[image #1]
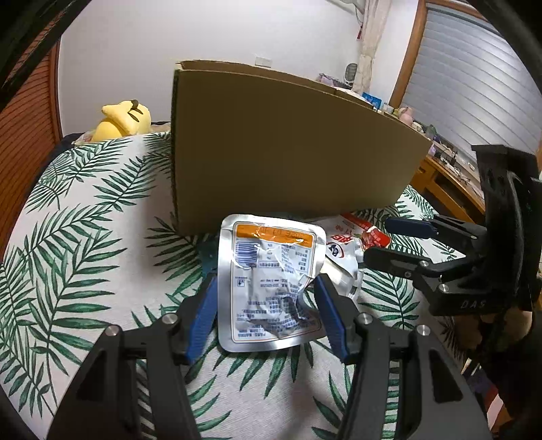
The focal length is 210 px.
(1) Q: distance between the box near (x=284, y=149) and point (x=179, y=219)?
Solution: Somewhere around 91 millimetres.
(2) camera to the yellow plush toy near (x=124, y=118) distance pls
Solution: I'd estimate 554 millimetres.
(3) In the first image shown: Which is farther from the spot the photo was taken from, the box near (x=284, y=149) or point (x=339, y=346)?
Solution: The box near (x=284, y=149) is more distant.
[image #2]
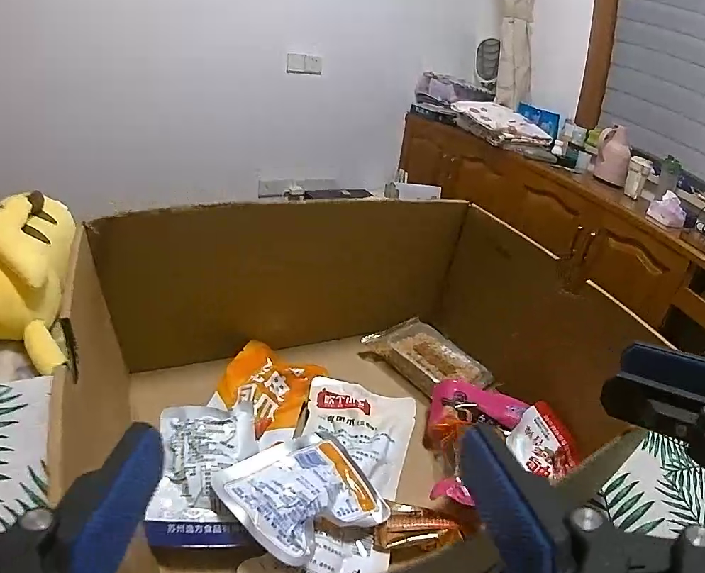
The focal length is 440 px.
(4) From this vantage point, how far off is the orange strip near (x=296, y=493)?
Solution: Around 197 millimetres.
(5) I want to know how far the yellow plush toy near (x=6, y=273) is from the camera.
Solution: 568 millimetres.
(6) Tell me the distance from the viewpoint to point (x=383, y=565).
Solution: I'd estimate 194 millimetres.
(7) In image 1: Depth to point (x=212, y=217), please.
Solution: That's 158 millimetres.
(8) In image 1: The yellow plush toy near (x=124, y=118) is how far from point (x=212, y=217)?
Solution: Straight line: 743 millimetres.
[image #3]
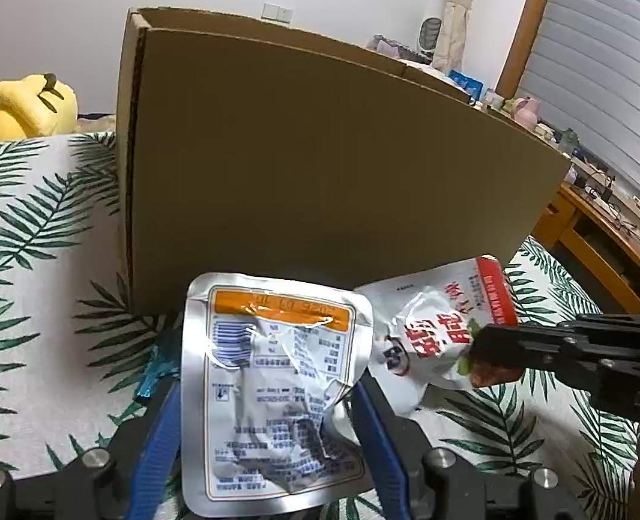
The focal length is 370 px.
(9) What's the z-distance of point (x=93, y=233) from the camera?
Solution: Roughly 187 millimetres from the viewpoint.
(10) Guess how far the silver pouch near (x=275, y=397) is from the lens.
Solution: It's 108 millimetres away.
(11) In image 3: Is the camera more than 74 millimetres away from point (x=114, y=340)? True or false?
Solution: True.
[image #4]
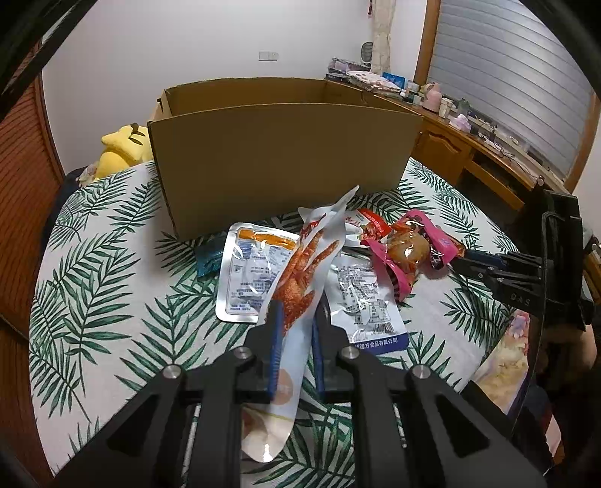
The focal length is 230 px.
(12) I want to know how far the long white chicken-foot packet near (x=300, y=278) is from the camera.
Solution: It's roughly 124 millimetres from the lens.
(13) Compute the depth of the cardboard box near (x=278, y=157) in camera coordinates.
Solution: That's 195 millimetres.
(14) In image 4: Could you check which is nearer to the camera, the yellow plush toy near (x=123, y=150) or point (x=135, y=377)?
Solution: The nearer one is point (x=135, y=377).
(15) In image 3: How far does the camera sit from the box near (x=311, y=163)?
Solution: Looks like 139 millimetres.
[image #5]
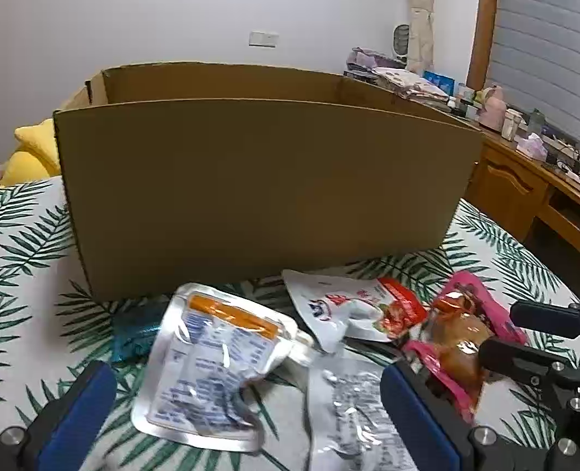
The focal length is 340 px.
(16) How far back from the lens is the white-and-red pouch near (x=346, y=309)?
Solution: 198 millimetres from the camera.
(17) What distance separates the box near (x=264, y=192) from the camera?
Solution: It's roughly 191 millimetres from the lens.
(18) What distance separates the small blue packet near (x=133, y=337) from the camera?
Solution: Approximately 160 millimetres.
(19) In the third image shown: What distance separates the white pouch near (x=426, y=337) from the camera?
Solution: Maybe 162 millimetres.
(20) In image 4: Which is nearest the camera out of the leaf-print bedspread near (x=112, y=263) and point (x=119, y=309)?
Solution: Point (x=119, y=309), I think.
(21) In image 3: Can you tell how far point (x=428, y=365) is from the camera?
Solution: Approximately 156 millimetres.
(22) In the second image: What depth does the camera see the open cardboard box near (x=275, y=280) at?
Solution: It's roughly 313 millimetres from the lens.
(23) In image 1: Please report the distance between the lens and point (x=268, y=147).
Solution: Maybe 128 millimetres.
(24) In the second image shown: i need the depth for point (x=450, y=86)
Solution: Roughly 1882 millimetres from the viewpoint.
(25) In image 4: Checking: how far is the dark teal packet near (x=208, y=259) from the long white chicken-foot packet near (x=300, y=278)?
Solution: I'd say 103 millimetres.
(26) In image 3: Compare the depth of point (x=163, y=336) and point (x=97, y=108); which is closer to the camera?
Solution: Going with point (x=163, y=336).
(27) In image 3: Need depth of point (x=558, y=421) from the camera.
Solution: Somewhere near 188 millimetres.
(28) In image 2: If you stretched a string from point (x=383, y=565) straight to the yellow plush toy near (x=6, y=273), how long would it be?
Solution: Best guess: 728 millimetres.
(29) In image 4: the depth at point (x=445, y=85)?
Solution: It's 1261 millimetres away.
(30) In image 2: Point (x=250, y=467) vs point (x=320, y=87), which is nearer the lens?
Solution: Point (x=250, y=467) is closer to the camera.
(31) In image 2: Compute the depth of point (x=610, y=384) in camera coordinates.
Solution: Roughly 151 millimetres.
